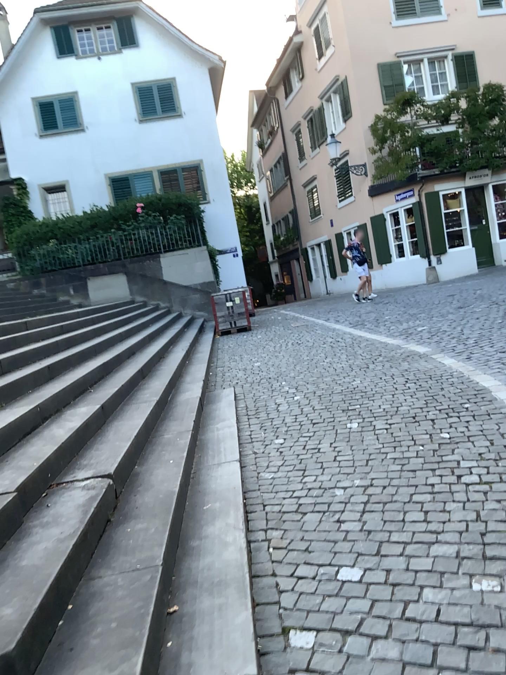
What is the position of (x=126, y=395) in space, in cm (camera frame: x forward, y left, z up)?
(494, 110, -58)

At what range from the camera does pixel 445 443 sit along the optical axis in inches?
142

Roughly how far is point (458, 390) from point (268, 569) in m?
2.94

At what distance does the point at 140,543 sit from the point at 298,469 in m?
1.40

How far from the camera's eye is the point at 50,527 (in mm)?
2355

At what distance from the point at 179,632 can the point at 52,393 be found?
2.69m

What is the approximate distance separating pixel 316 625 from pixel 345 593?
0.21 m

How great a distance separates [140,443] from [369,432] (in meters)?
1.64

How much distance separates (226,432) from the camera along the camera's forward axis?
175 inches

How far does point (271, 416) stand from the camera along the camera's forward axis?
4.82 meters

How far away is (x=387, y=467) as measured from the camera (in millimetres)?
3383

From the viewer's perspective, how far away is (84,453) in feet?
11.1

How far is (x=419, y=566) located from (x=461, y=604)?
0.89 feet

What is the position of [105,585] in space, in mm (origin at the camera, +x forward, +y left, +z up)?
(2082, 544, -948)

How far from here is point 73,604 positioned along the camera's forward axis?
6.56 feet

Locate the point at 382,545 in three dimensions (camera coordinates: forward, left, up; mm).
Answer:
(2482, -578, -955)

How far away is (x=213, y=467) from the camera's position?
366 centimetres

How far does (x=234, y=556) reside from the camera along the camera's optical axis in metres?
2.50
